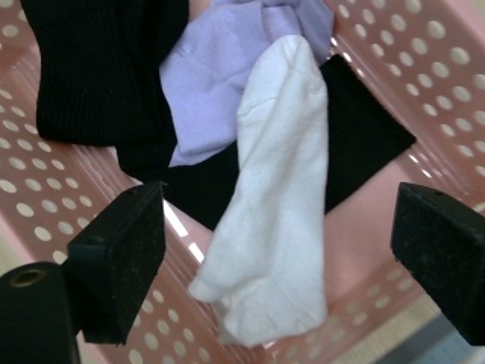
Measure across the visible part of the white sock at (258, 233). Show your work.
Real size ≈ 16.6 cm
Opposite edges: (258, 59), (258, 343)
Size in pixels = 343 - 59 = 284 px
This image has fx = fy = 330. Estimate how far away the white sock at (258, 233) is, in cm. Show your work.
Distance from the camera = focal length × real size / size in pixels = 330 × 16.6 / 284 = 19.3 cm
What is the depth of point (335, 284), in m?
0.21
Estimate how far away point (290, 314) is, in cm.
19.3
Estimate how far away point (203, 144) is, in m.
0.20
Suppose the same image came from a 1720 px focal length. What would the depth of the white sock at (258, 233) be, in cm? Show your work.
Distance from the camera = focal length × real size / size in pixels = 1720 × 16.6 / 284 = 100.5 cm
